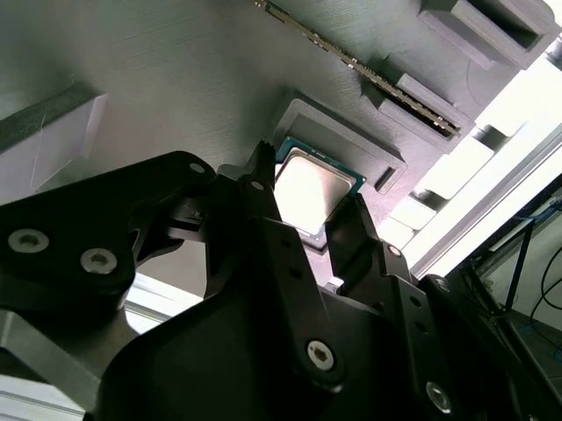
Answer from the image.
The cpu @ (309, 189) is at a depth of fifteen centimetres.
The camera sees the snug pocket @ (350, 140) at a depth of fifteen centimetres.
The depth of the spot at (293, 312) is seven centimetres.
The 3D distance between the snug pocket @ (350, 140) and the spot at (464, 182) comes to seven centimetres.
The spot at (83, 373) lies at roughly six centimetres from the camera.
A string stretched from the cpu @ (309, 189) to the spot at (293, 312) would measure eight centimetres.
